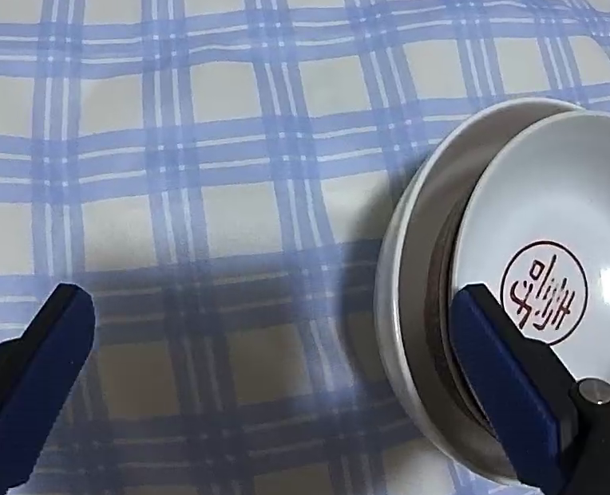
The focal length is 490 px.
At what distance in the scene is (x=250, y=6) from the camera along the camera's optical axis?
0.210m

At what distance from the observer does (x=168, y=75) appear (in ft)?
0.646

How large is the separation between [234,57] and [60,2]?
0.296 feet

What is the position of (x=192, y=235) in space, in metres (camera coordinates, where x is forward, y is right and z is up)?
(0.186, -0.043, 0.004)

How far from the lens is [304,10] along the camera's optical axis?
8.43 inches

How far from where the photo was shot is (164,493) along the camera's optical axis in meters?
0.166

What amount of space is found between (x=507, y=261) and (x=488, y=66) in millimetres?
108

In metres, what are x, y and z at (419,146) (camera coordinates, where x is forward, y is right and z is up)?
(0.207, 0.050, 0.043)

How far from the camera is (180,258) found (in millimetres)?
184

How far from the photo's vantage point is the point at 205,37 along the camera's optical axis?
20.4 cm

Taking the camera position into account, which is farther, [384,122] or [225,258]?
[384,122]

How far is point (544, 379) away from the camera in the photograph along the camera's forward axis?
80mm

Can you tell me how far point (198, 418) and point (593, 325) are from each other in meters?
0.153

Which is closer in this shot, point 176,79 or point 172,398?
point 172,398

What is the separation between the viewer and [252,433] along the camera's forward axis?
0.175 m

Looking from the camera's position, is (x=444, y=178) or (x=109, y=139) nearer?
(x=444, y=178)

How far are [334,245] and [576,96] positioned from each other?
0.153 m
